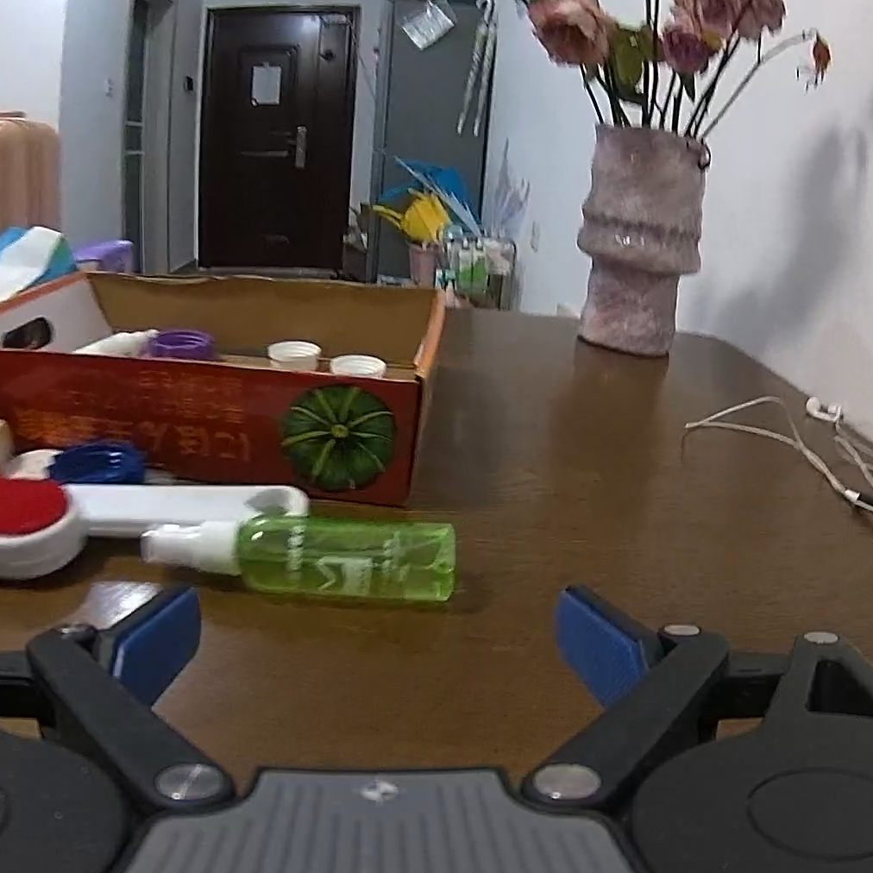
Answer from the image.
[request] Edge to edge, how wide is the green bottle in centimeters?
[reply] 3.1
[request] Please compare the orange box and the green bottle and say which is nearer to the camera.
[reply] green bottle
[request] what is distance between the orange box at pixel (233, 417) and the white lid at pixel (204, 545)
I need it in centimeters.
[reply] 8.8
